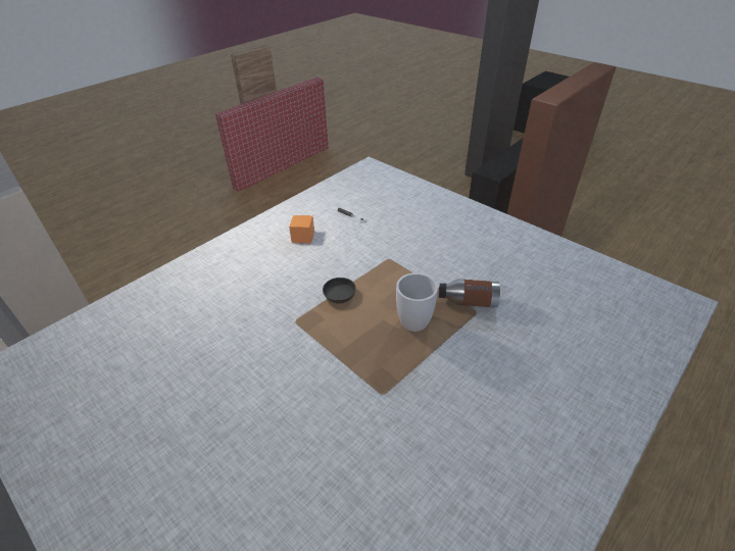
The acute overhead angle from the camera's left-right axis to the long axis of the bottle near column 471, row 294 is 7 deg.
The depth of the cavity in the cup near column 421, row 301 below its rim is 8.6 centimeters.
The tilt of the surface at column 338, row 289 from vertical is 89 deg.
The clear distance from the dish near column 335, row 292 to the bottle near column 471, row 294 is 16.8 centimeters.
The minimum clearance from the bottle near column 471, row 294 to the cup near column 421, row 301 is 3.4 centimeters.
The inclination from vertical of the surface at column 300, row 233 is 0 deg.
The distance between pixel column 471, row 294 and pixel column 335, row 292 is 27.5 centimeters.
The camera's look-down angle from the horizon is 41 deg.
